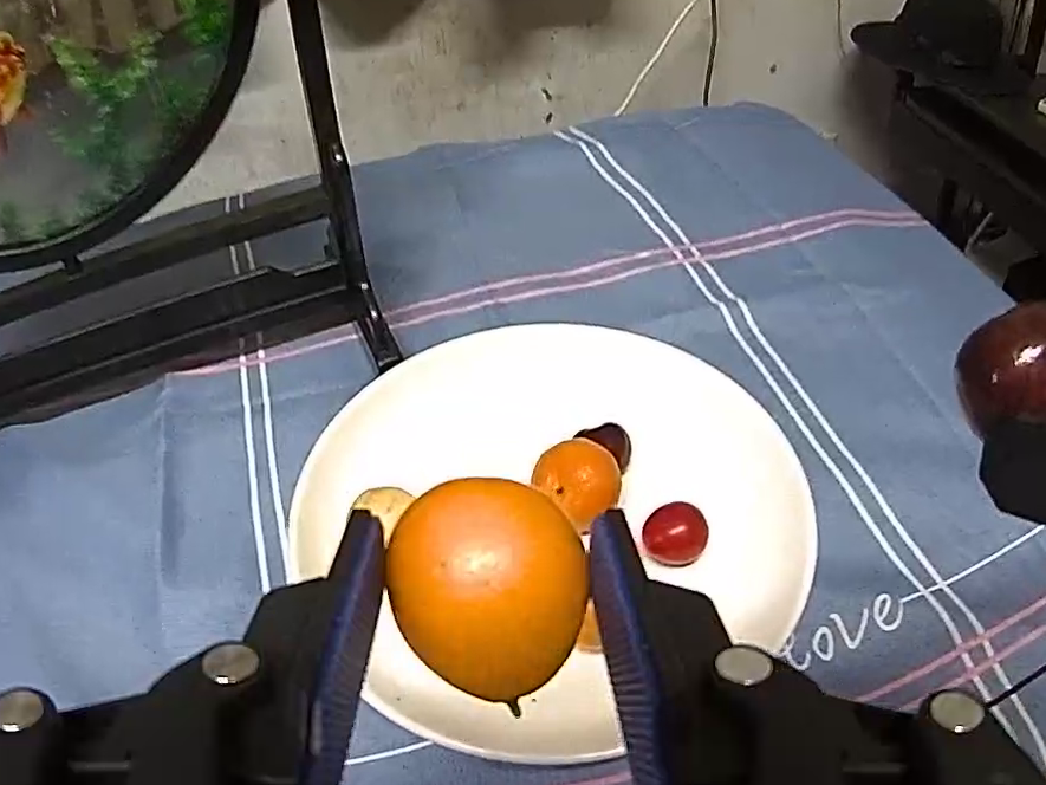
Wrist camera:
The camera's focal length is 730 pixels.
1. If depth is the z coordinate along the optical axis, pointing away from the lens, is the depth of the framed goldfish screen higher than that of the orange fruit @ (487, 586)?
yes
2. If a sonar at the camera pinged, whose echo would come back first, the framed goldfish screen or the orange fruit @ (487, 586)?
the orange fruit
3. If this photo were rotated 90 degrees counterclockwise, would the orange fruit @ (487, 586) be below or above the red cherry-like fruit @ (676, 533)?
below
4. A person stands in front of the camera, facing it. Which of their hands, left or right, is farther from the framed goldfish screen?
left
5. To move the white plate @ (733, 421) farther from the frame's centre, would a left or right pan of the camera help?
left
